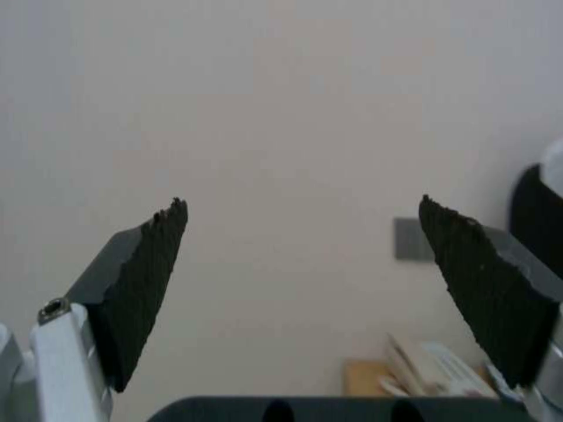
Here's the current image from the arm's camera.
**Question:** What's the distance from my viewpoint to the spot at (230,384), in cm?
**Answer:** 81.9

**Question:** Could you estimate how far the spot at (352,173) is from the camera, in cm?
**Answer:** 82.0

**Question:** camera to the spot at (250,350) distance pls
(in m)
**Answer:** 0.819

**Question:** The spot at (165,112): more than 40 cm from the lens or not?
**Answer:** Yes.

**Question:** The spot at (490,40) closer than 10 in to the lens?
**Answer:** No.

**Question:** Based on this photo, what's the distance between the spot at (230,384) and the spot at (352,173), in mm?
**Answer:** 573

